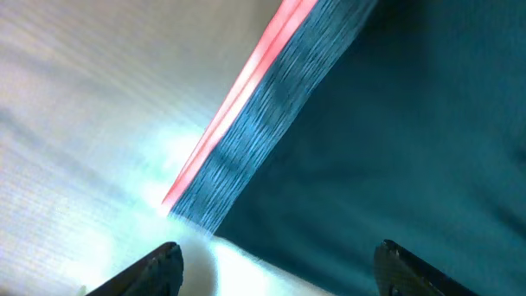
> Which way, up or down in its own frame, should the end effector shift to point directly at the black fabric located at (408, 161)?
Down.
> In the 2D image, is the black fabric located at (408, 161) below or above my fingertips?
Above.
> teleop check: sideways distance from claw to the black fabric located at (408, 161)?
10.7 cm right.
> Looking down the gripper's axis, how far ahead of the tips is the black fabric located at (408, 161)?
Roughly 13.5 cm.
